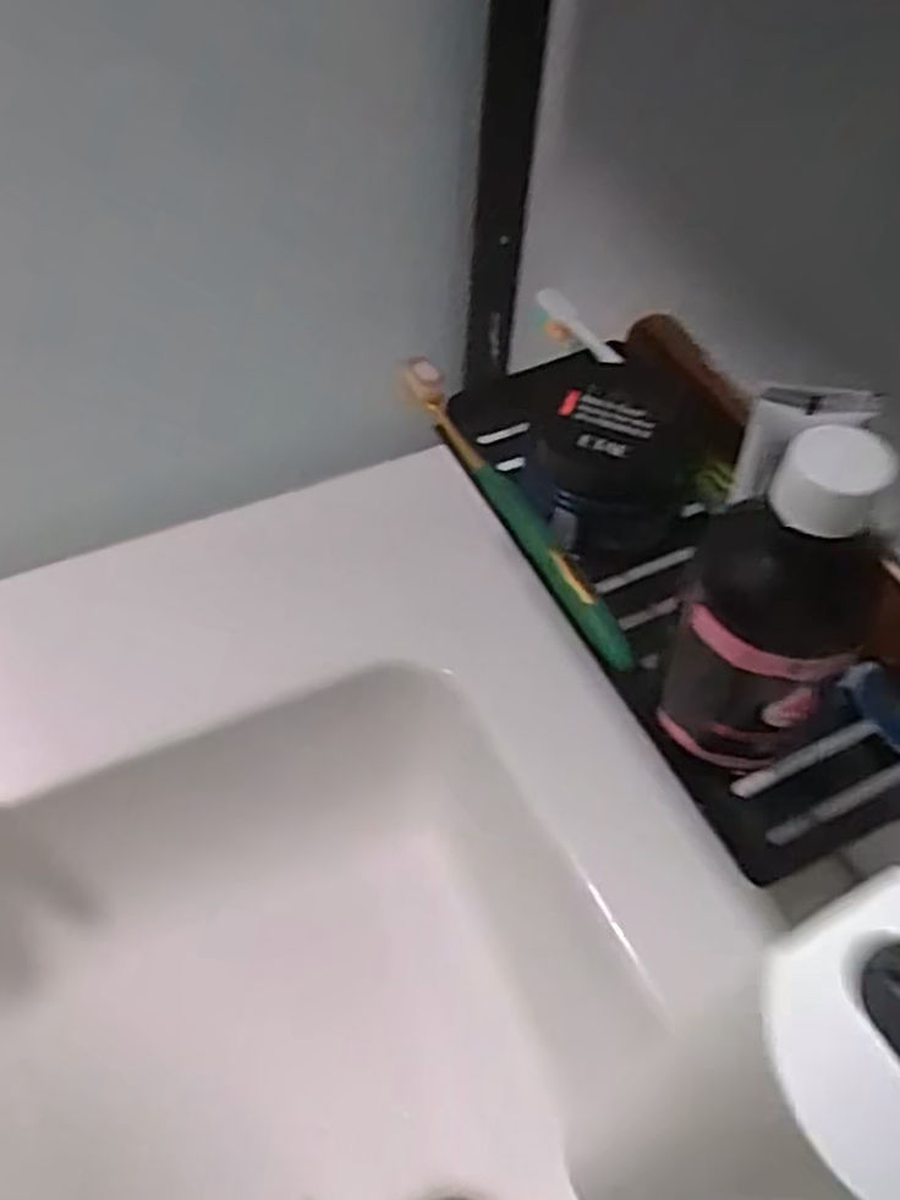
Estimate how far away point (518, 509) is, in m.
0.396
